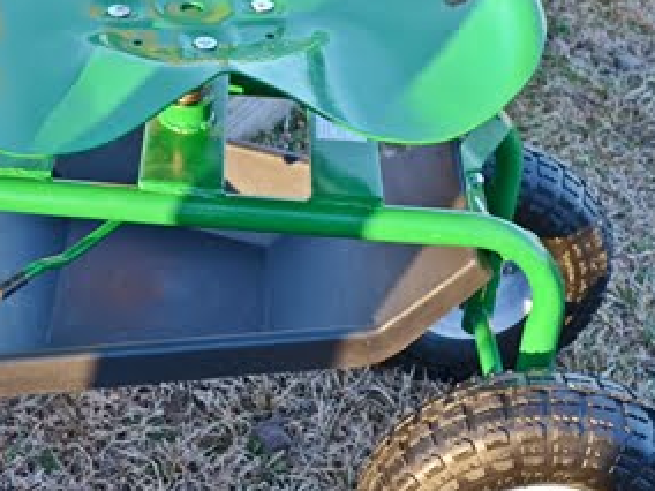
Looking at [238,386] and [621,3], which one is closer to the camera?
[238,386]

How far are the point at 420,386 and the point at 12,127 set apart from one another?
0.87 meters

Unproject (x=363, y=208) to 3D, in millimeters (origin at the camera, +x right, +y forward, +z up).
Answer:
(36, 1452, 38)

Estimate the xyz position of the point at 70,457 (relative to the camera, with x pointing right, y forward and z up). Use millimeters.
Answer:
(-347, 1866, -287)

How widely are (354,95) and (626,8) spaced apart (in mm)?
1727

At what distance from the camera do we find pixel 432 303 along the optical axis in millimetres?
1524

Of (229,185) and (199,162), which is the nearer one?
(199,162)

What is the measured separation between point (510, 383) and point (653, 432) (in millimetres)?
157

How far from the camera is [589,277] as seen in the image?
6.35ft

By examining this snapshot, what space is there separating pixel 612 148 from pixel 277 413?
972 mm

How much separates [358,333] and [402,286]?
3.6 inches

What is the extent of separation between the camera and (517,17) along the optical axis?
1.58 meters

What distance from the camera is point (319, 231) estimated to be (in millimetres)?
1453

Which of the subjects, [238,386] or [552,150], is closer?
[238,386]

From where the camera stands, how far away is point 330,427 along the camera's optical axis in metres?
1.97

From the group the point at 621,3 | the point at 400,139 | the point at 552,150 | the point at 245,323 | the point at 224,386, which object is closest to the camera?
the point at 400,139

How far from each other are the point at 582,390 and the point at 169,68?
553 millimetres

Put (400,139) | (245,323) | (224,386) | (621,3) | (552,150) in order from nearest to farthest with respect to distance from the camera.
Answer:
(400,139) → (245,323) → (224,386) → (552,150) → (621,3)

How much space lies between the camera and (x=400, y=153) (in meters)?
1.76

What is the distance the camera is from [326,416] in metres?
1.98

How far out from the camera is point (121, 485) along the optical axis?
1846 mm

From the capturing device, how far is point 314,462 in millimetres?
1923

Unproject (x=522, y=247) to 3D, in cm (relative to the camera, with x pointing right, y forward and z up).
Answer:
(20, 148, 0)
